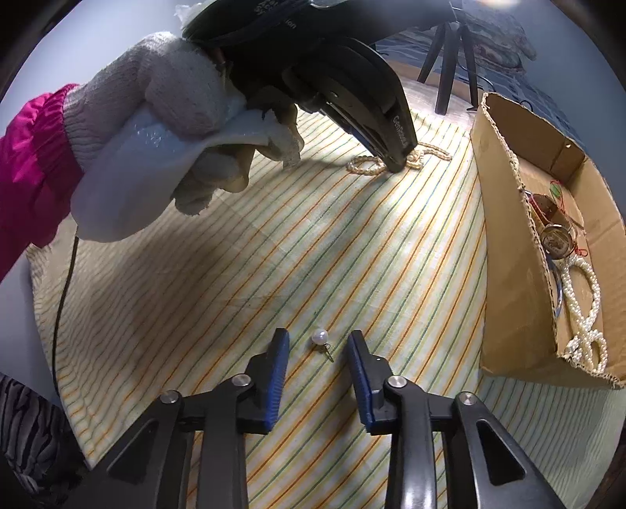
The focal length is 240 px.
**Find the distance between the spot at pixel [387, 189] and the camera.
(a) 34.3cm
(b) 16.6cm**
(b)

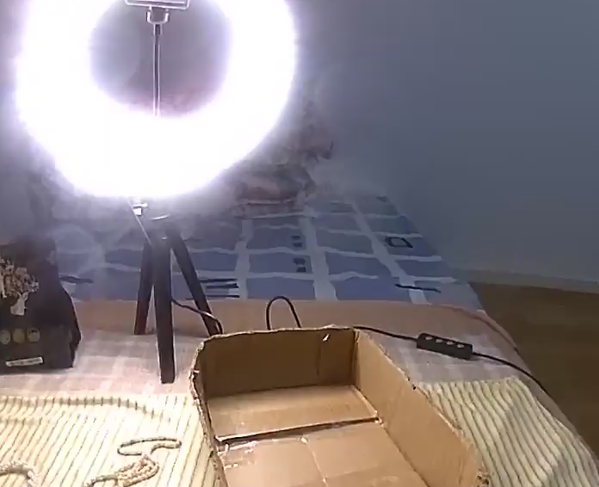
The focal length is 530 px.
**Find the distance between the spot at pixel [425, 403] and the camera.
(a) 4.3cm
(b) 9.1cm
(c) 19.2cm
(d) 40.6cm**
(d)

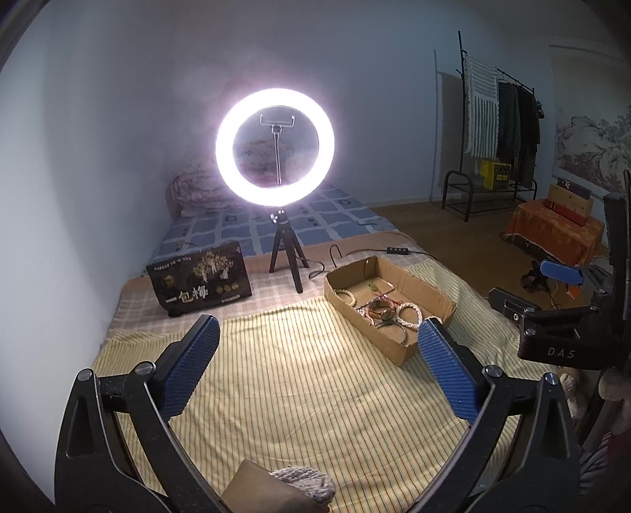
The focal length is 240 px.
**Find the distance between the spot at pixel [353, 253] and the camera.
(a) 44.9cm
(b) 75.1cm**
(b)

